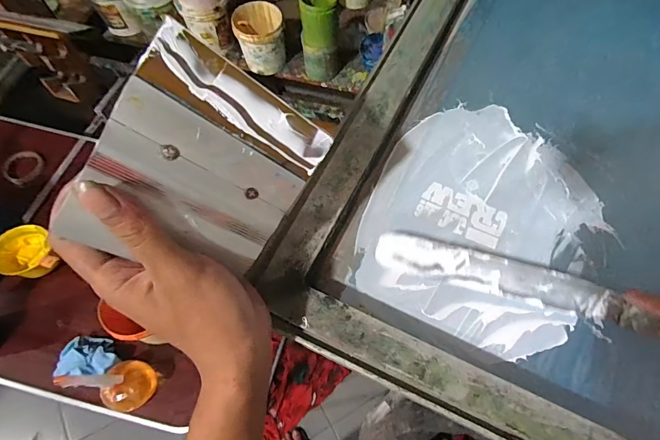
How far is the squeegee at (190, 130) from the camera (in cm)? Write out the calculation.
Edges: (241, 70), (116, 257)
True size ≈ 12.6 cm
Size in the image = √((241 - 116)² + (257 - 70)²) = 225 px
Focal length ≈ 380 px
Depth = focal length · true size / size in the image = 380 · 12.6 / 225 = 21.3 cm
